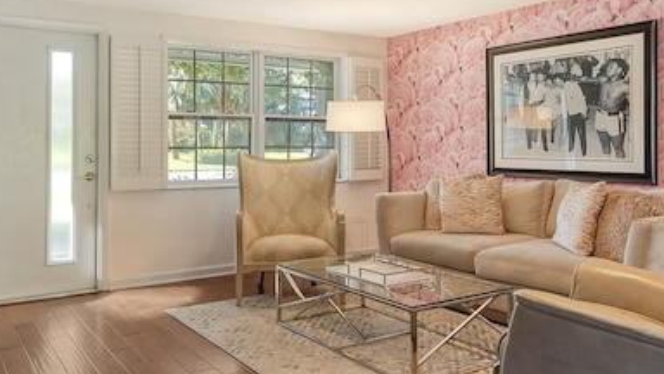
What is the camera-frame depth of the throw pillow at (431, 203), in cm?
455.5
